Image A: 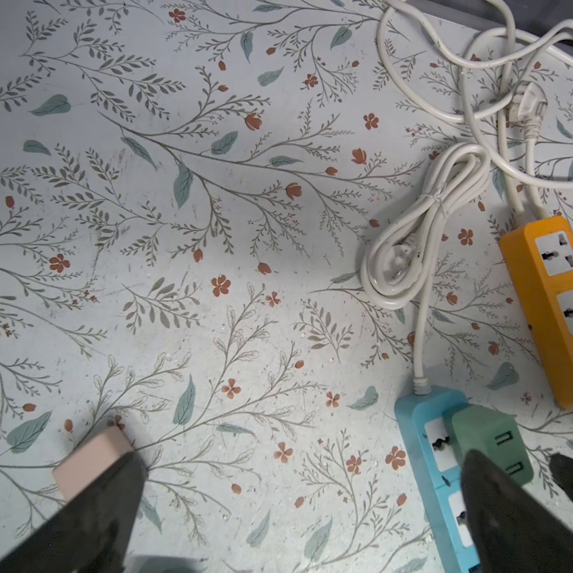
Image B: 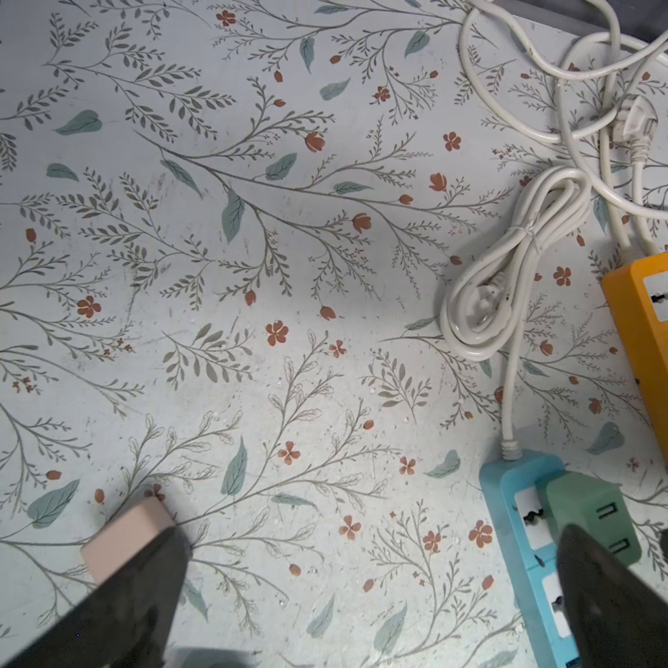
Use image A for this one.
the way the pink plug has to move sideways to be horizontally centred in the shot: right.
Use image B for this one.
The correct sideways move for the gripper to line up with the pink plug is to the left.
